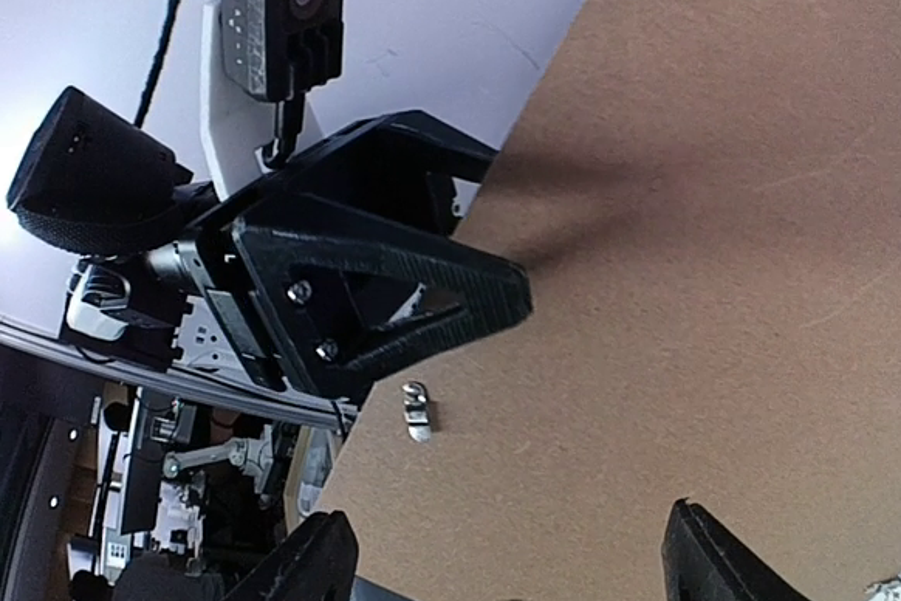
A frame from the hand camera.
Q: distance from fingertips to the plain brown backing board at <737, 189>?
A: 12.6 cm
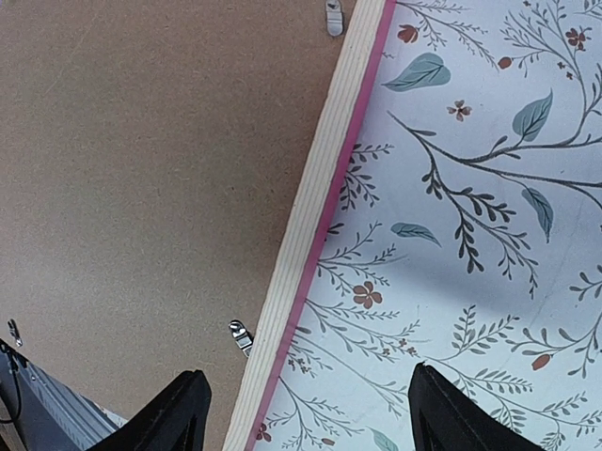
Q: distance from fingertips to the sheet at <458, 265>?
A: 9.1 cm
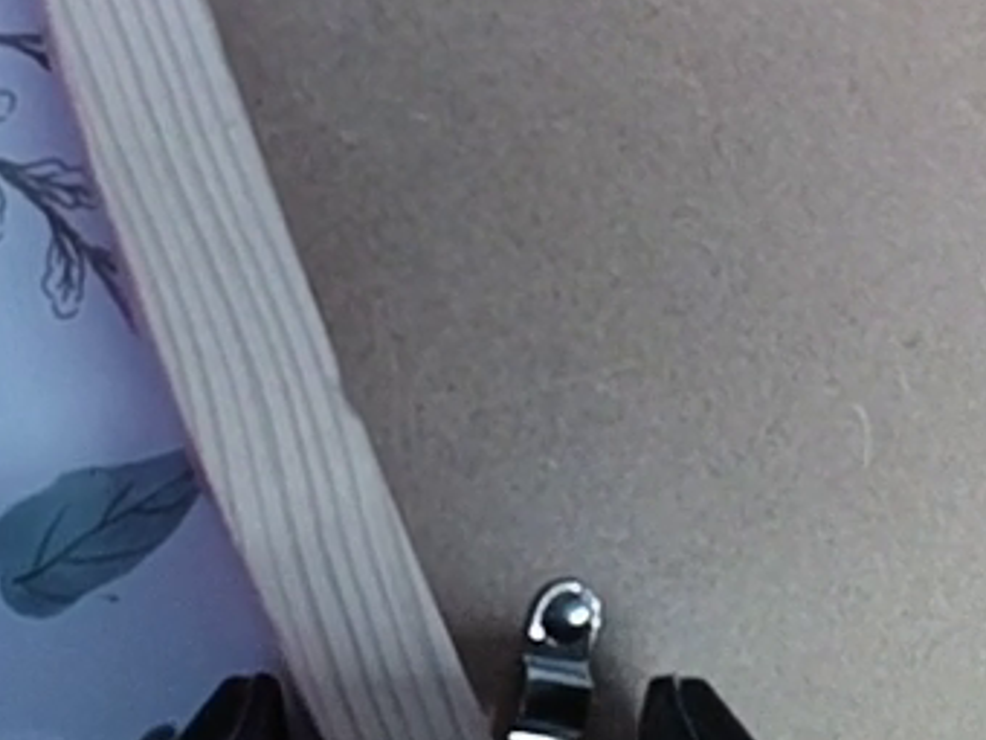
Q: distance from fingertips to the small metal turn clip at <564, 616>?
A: 1.6 cm
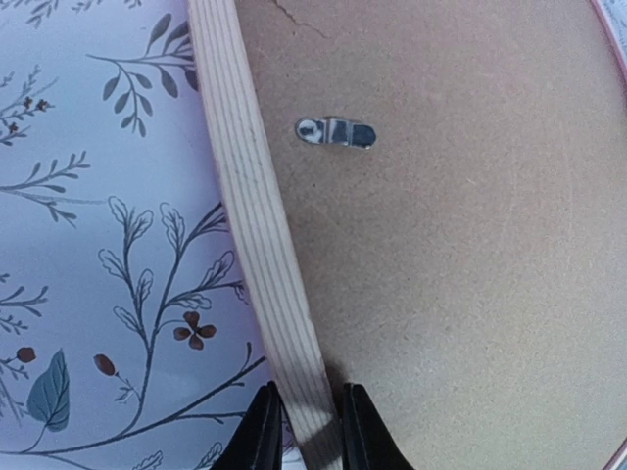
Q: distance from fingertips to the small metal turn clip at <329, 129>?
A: 8.3 cm
